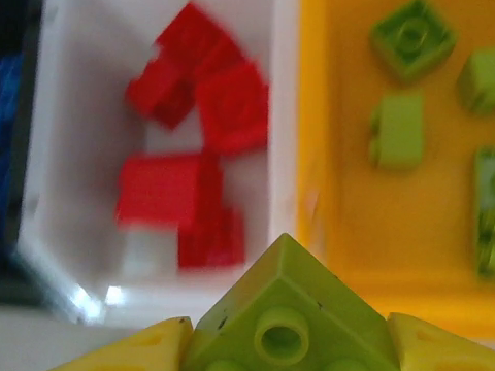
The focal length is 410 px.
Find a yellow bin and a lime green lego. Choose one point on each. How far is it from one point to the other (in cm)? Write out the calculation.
Yellow bin: pixel (394, 234), depth ≈ 21.2 cm
Lime green lego: pixel (413, 39), depth ≈ 20.6 cm
Offset in the image plane ≈ 10.1 cm
Depth offset = 21.2 - 20.6 = 0.6 cm
Straight-line distance = sqrt(offset in the image plane^2 + depth offset^2) = sqrt(10.1^2 + 0.6^2) = 10.1 cm
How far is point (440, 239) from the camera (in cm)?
20.7
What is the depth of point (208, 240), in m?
0.21
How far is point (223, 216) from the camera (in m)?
0.21
